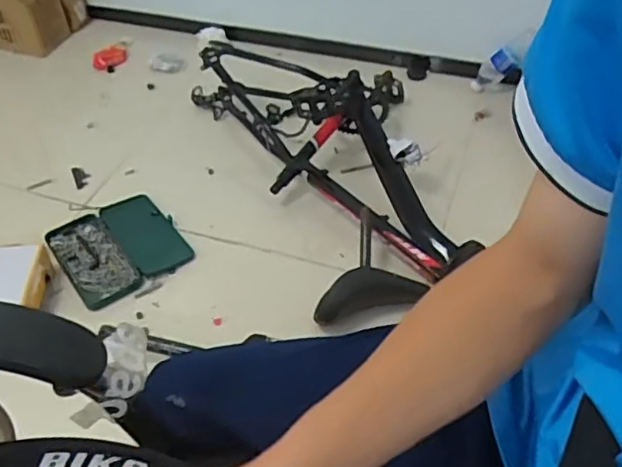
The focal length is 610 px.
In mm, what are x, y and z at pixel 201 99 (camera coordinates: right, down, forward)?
(-301, -368, 1688)

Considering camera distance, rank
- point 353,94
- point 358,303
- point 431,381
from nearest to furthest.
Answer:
point 431,381 → point 358,303 → point 353,94

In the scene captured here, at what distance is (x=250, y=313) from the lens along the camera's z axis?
1.23 meters

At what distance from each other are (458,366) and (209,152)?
1376 millimetres

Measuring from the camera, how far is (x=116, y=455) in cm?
46.0

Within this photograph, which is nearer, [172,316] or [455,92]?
[172,316]

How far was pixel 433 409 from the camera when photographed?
387 millimetres

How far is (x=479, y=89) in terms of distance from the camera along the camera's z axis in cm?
169.3

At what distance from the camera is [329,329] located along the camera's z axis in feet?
3.76

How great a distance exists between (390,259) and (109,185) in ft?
2.29

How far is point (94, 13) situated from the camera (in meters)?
2.04

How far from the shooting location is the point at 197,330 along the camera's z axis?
118.2 centimetres

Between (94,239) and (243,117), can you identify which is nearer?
(94,239)

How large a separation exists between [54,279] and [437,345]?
3.567 feet

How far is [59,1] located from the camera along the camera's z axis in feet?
6.38

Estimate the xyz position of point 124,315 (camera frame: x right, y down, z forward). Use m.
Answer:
(-0.364, 0.160, 1.201)

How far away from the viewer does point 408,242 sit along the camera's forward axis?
1253mm

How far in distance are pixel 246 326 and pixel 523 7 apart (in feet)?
3.67

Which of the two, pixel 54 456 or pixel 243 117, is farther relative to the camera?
pixel 243 117

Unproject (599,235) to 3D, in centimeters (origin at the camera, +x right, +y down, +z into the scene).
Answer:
(18.2, 0.1, 38.8)

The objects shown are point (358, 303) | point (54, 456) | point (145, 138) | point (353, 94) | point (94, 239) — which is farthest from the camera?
point (145, 138)

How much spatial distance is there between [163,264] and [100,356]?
0.86 meters

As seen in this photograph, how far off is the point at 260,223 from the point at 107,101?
629mm
